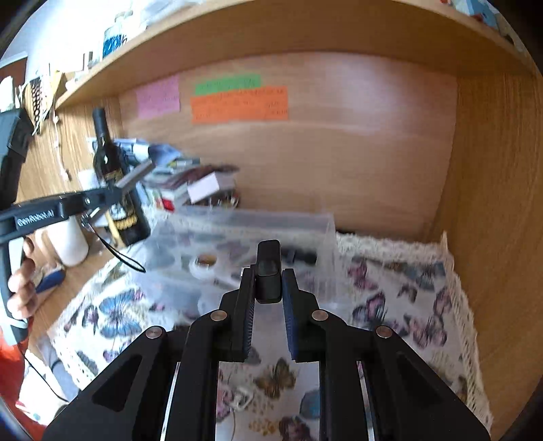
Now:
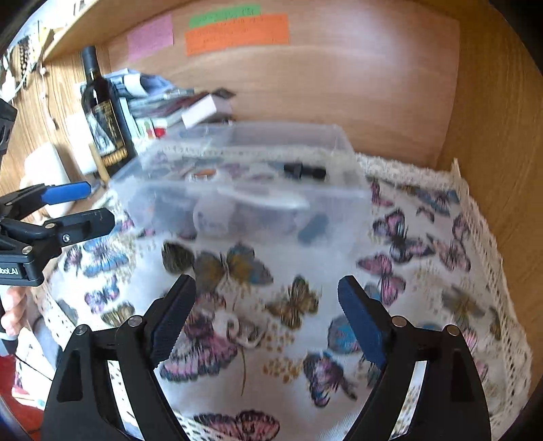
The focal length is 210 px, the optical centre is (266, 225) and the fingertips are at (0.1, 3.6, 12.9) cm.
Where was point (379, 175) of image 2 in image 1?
[368, 255]
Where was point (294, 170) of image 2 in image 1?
[288, 254]
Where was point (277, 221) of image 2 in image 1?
[268, 311]
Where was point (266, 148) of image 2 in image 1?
[265, 229]
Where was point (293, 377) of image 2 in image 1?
[270, 432]
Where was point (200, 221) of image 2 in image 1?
[203, 309]
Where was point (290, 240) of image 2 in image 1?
[278, 327]
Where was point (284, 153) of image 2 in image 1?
[282, 233]
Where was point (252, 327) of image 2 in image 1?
[242, 395]
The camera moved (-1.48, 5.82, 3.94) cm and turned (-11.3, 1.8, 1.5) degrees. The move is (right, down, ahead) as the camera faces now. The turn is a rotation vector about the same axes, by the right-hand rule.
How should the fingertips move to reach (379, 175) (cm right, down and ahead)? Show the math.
In image 1: (368, 255)
Lens distortion: too large to triangulate
Depth by eye ≈ 28.9 cm
Right of the camera ≈ 17.7 cm
Down from the camera ≈ -7.8 cm
From the fingertips = (right, down, depth) - fingertips = (17.7, -7.8, 28.9) - (0.1, 3.6, 12.9) = (17.6, -11.4, 16.0) cm
Between the fingers? no
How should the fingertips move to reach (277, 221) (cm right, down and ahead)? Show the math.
In image 1: (268, 311)
Lens distortion: too large to triangulate
Depth by eye ≈ 18.2 cm
Right of the camera = (x - centre x) · depth / focal length = (277 - 266) · 18.2 / 210 = 1.0 cm
Down from the camera = (y - centre y) · depth / focal length = (221 - 225) · 18.2 / 210 = -0.3 cm
From the fingertips = (right, down, depth) - fingertips = (1.0, -0.3, 18.2) - (0.1, 3.6, 12.9) = (0.9, -3.9, 5.3) cm
Between the fingers? no
